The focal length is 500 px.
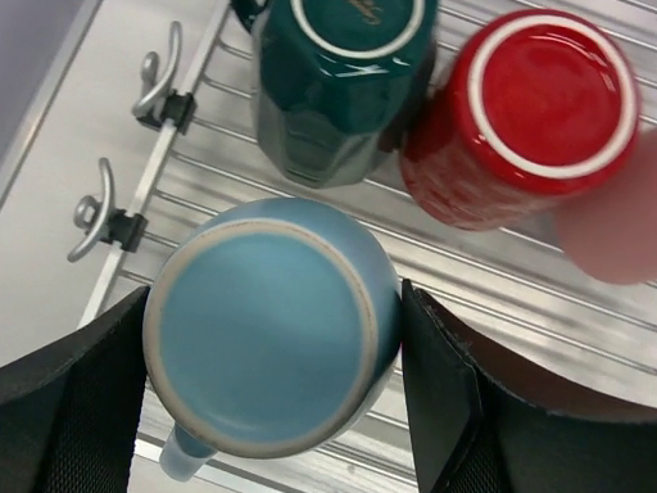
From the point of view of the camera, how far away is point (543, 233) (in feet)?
1.10

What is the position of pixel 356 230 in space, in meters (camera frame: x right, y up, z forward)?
(0.007, 0.004, 0.137)

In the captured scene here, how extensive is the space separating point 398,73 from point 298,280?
0.313ft

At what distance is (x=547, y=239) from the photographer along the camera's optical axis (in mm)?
334

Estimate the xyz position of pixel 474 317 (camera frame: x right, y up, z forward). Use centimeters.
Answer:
(9.3, -4.5, 32.4)

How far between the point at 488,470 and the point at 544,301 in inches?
10.44

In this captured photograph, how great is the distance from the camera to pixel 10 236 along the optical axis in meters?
0.31

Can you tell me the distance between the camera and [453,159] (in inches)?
8.61

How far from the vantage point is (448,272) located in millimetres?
326

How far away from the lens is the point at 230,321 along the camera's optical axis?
0.12m

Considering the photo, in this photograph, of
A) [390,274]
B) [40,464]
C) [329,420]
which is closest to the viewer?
[40,464]

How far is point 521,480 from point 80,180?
12.43 inches

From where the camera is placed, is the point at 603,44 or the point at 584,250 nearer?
the point at 603,44

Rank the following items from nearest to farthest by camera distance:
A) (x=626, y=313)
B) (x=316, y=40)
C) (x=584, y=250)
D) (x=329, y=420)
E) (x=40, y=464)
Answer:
(x=40, y=464) → (x=329, y=420) → (x=316, y=40) → (x=584, y=250) → (x=626, y=313)

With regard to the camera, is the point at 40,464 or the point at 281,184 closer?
the point at 40,464

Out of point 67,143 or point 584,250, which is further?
point 67,143

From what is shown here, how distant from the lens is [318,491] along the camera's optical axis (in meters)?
0.30

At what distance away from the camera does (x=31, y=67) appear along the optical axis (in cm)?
32.4

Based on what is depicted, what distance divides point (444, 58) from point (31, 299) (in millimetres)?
314

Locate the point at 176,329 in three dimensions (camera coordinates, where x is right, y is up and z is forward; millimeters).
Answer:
(-37, -20, 119)

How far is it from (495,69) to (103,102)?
248 mm

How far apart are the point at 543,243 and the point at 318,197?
151 millimetres

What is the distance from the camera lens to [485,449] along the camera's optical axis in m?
0.09
